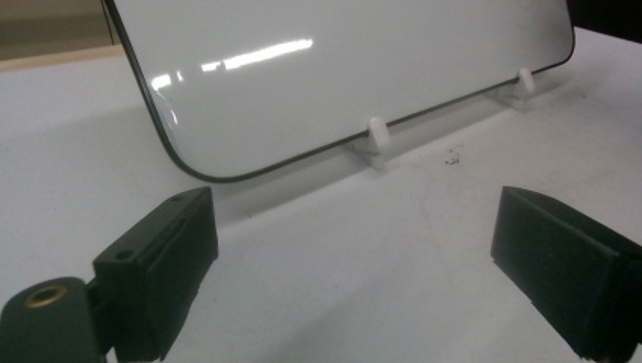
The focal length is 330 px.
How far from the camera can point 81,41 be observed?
120.3cm

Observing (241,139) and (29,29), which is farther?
(29,29)

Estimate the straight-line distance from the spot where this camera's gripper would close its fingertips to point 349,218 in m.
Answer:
0.086

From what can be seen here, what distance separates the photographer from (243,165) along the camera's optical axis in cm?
18.2

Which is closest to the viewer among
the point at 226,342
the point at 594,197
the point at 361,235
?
the point at 226,342

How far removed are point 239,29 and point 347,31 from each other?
0.227 feet

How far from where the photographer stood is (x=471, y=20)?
261 mm

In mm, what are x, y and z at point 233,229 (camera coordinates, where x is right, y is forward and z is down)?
(-50, 188, 27)

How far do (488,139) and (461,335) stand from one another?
0.556 ft

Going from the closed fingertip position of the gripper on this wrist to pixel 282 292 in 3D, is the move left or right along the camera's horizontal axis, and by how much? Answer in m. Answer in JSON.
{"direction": "left", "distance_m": 0.029}

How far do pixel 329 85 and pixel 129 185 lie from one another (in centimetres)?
14.2

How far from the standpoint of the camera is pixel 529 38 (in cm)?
29.7

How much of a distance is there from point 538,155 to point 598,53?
0.285m

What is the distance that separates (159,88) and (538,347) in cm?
21.7

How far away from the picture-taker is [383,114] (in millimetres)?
223

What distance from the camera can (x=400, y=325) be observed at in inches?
5.99

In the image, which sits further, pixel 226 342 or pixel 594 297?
pixel 226 342

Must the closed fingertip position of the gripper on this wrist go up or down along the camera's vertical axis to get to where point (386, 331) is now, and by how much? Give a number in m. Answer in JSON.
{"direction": "down", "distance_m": 0.061}

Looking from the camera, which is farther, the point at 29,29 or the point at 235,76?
the point at 29,29

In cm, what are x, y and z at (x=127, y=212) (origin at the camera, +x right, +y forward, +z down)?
(-11.4, 19.3, 1.8)

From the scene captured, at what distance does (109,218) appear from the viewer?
0.188m

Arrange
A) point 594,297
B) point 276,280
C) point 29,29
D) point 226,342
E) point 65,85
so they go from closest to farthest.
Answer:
point 594,297, point 226,342, point 276,280, point 65,85, point 29,29

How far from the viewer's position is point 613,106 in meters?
0.314

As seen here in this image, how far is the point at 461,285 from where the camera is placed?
16.8 centimetres

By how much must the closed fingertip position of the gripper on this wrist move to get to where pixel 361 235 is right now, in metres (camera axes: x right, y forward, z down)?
(0.013, 0.075, 0.023)

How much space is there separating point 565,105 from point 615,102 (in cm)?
5.6

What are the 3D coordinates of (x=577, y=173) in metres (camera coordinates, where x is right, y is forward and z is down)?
(0.187, 0.238, -0.006)
